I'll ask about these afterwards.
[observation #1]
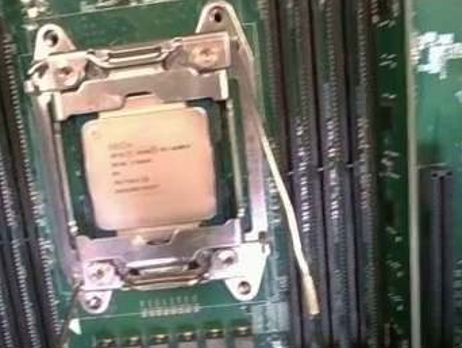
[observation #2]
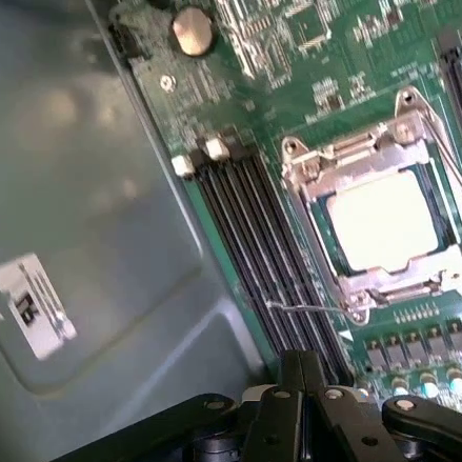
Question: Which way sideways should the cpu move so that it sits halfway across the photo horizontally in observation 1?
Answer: Right.

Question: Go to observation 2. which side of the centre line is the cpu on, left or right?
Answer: Right.

